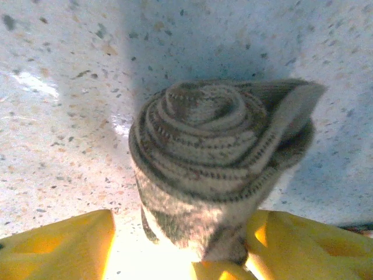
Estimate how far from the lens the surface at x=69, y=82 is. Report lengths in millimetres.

84 mm

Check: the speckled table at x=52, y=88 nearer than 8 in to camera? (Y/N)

Y

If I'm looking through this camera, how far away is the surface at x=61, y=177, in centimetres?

11 cm

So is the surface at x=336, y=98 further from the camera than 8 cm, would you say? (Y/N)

Y

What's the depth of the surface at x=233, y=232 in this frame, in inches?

3 in

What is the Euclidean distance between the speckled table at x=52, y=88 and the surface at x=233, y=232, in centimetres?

9 cm

